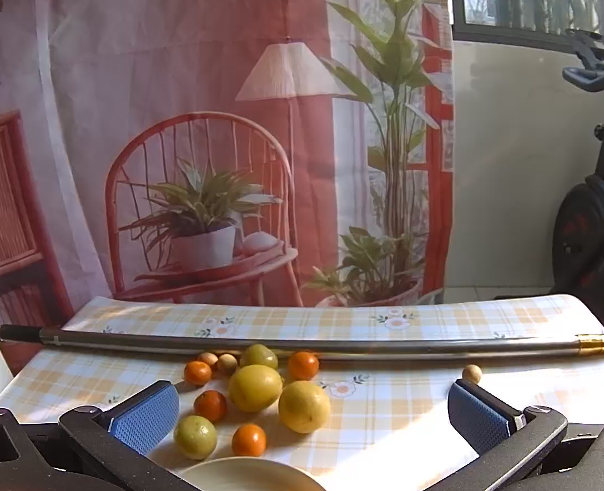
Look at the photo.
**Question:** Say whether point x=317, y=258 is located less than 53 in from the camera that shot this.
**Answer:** yes

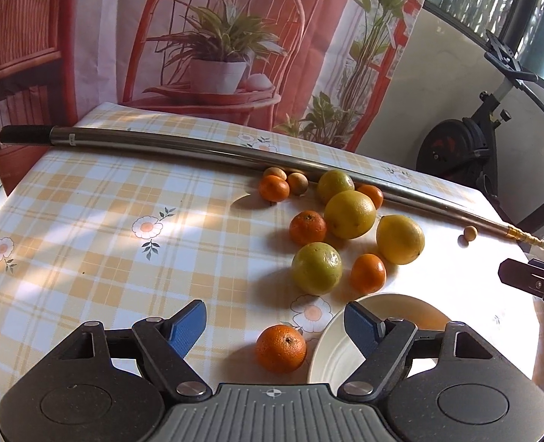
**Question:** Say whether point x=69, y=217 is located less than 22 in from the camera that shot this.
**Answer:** yes

